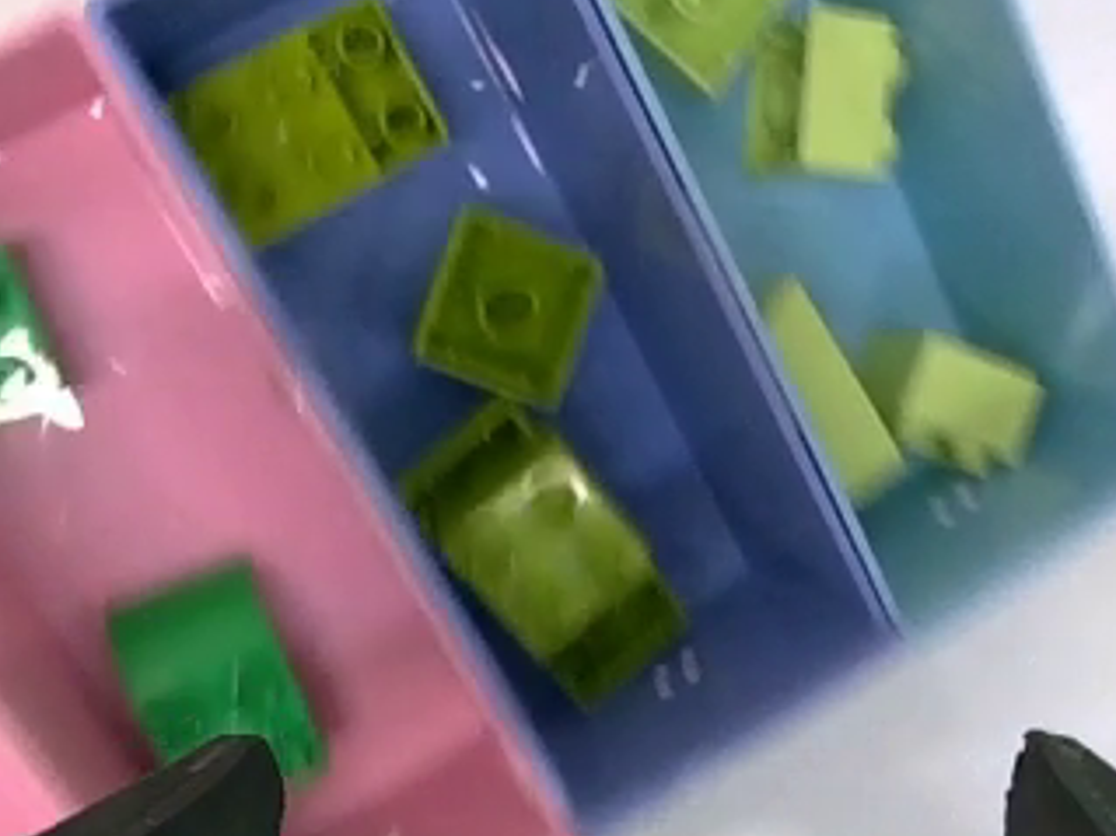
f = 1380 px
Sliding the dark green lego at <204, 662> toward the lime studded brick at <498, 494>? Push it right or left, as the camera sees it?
Right
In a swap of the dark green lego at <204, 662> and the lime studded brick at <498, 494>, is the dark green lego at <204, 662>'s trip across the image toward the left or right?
Right
